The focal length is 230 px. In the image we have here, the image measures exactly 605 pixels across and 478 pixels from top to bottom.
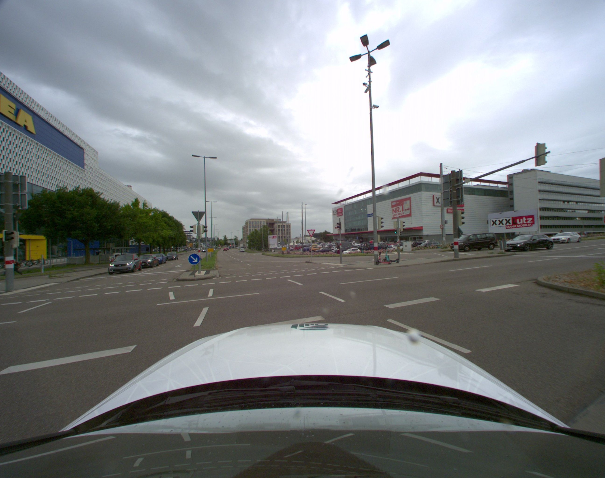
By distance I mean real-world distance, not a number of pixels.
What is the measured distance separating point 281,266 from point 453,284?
12960 mm

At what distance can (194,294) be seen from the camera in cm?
793

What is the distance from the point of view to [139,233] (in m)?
53.8

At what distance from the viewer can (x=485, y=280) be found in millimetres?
7573

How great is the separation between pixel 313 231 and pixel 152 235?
50.7m

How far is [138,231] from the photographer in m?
57.9

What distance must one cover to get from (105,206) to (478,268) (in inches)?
1630

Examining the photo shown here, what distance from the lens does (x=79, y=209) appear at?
31.1 metres

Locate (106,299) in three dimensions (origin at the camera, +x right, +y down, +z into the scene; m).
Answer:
(-7.19, 2.18, 8.11)

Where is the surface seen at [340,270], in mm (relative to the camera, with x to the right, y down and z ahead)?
(1884, 1810, 12709)

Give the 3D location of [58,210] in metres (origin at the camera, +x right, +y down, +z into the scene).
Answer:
(-30.33, -3.31, 27.63)

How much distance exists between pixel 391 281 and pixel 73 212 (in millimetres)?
37395

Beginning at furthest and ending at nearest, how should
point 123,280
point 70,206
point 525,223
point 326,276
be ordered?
point 525,223
point 70,206
point 123,280
point 326,276

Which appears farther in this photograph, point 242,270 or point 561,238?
point 561,238

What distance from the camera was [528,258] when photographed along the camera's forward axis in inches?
523

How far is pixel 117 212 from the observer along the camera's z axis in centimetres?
3134

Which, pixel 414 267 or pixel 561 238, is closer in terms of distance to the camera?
pixel 414 267

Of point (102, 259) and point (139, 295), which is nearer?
point (139, 295)

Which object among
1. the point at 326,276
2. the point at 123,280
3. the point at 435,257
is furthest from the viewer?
the point at 435,257

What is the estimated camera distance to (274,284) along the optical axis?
30.1ft

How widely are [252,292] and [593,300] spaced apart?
8.55 metres

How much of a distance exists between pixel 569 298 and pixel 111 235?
149 feet

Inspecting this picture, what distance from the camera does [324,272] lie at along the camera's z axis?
1209 cm
